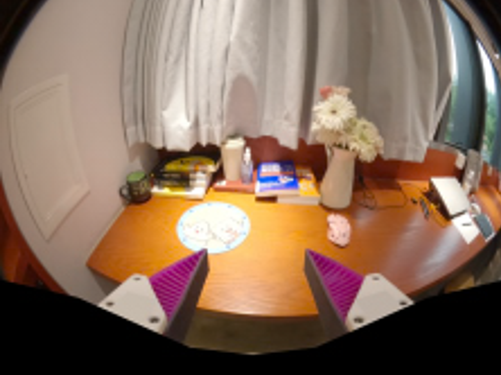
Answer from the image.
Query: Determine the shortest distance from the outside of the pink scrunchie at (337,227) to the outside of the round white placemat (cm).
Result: About 23 cm.
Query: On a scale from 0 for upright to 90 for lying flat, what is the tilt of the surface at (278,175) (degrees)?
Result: About 84°.
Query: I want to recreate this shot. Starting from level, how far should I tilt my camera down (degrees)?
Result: About 34°.
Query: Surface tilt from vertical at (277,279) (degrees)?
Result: About 90°.
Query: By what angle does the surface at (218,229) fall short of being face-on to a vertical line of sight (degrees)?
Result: About 1°.
